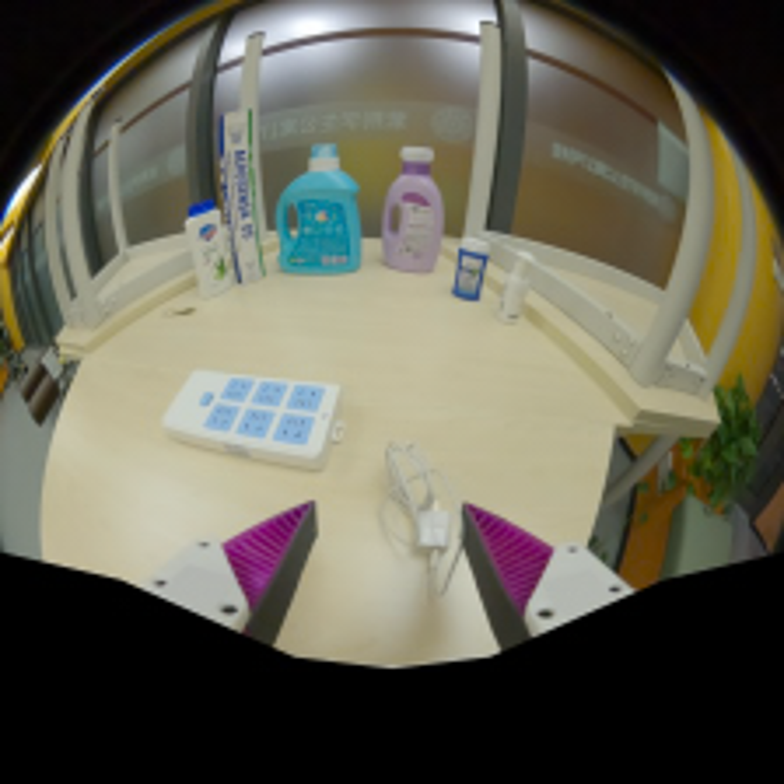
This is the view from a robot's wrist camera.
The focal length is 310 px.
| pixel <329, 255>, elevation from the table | 4.4 cm |
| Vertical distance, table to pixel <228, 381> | 2.9 cm |
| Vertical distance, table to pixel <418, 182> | 20.0 cm |
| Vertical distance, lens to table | 25.8 cm |
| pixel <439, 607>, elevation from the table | 0.0 cm |
